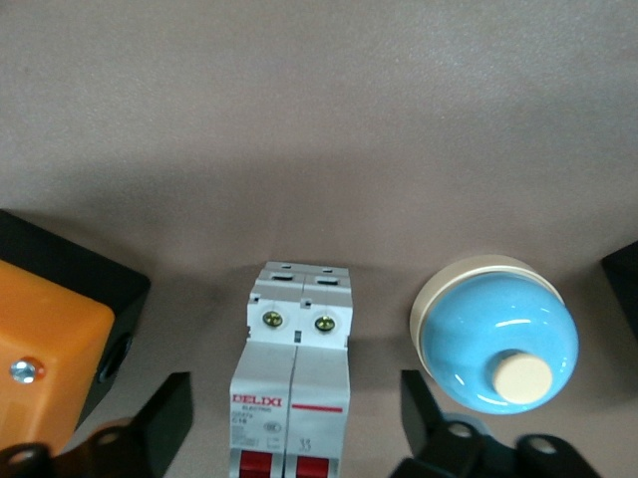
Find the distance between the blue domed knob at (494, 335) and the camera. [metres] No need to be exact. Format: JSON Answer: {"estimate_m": 0.13}
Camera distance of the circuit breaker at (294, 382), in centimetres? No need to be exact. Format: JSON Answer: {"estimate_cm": 11}
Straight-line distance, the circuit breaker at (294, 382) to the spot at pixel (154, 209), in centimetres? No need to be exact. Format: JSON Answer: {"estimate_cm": 10}
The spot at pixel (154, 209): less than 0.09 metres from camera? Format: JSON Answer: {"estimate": false}
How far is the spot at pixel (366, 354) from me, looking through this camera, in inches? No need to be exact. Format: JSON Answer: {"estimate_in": 7}
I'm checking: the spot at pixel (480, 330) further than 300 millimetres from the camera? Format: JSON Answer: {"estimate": false}
